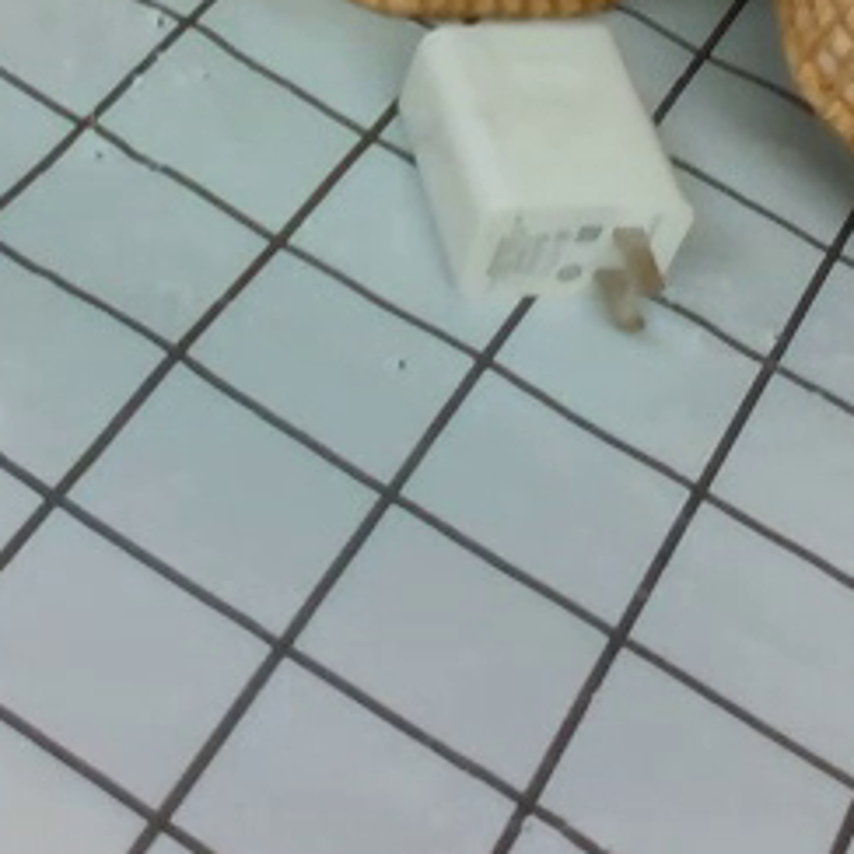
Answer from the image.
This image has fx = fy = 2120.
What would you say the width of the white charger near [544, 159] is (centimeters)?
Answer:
About 4.8 centimeters
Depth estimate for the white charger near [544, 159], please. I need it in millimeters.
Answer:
About 425 millimeters
